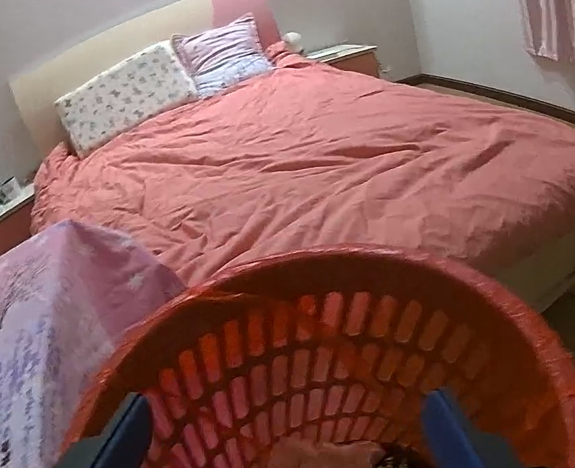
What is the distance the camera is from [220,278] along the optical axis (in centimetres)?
27.8

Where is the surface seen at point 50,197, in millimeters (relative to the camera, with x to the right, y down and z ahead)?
(-915, -165, 1429)

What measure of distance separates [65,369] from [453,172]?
0.749 meters

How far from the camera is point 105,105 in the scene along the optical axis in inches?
71.24

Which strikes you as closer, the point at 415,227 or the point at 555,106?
the point at 415,227

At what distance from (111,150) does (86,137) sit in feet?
0.747

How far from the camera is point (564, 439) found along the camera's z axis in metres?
0.121

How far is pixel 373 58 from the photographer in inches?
87.26

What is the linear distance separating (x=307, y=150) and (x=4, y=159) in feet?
5.800

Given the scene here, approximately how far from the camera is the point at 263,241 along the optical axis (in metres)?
0.759

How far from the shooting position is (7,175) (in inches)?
74.22

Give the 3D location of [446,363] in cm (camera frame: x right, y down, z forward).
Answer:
(10.4, 8.2, 24.7)

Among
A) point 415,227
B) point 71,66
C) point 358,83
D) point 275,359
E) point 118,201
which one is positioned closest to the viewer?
point 275,359

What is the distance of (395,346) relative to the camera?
27.9 cm

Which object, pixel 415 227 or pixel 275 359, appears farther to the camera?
pixel 415 227

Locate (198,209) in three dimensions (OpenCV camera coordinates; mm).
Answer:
(-204, -59, 944)

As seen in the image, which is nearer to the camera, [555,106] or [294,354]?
[294,354]

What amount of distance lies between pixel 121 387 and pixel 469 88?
2.788 m

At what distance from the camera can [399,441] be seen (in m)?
0.325

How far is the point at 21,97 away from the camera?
1.747 metres

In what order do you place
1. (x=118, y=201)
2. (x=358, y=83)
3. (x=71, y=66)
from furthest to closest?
(x=71, y=66) → (x=358, y=83) → (x=118, y=201)

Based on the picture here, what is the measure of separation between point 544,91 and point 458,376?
7.699 ft

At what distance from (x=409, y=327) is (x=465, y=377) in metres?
0.051
